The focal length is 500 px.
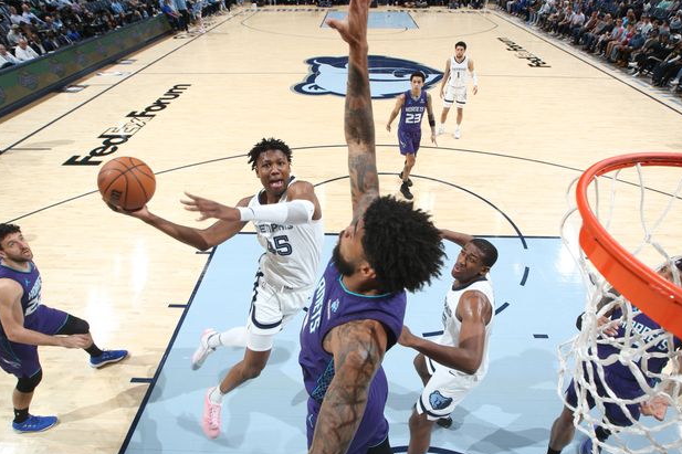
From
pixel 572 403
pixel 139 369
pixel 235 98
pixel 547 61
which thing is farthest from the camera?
pixel 547 61

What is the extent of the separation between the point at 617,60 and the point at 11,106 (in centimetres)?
1573

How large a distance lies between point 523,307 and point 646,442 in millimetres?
1580

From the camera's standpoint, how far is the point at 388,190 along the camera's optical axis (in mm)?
6950

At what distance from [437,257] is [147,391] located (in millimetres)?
2931

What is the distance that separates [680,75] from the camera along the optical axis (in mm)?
11732

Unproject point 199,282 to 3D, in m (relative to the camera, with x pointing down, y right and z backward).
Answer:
(0.57, -1.45, -5.12)

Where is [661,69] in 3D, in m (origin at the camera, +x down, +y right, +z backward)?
(-3.90, 7.93, -12.29)

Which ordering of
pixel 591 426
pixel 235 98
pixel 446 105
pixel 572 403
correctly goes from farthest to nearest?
pixel 235 98, pixel 446 105, pixel 572 403, pixel 591 426

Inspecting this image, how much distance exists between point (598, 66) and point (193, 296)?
14376mm

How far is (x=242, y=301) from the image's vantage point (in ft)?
15.9

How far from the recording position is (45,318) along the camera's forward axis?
352 cm

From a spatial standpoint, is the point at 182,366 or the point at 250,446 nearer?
the point at 250,446

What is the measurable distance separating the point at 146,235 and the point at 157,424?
2945mm

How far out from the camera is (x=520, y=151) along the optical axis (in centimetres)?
834

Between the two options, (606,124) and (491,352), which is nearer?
(491,352)

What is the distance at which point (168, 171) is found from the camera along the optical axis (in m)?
7.62

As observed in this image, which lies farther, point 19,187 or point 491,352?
point 19,187

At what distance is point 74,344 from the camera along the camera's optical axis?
300 cm

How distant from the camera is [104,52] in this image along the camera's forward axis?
14337mm

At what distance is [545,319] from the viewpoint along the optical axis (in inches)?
179

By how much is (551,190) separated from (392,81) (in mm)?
6585

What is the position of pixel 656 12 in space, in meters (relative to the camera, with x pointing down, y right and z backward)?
(-7.35, 10.81, -17.10)
